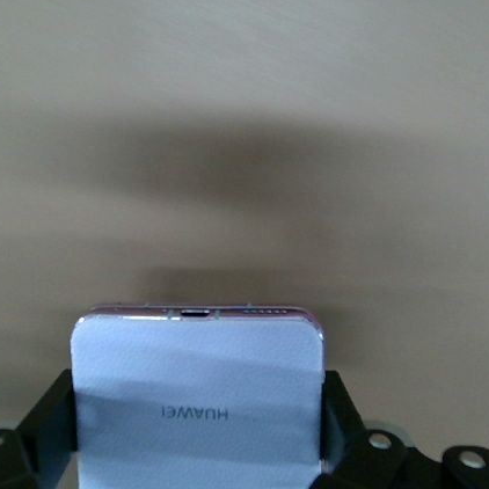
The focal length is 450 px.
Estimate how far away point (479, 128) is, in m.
0.177
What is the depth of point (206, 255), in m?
0.196
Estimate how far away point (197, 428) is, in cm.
12.8
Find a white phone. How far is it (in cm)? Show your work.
Location: (197, 396)
Opposite edges: (75, 396), (320, 396)
Apparent size = 320 − 75 = 245 px
True size ≈ 7.1 cm
Depth = focal length × true size / apparent size = 450 × 7.1 / 245 = 13.0 cm
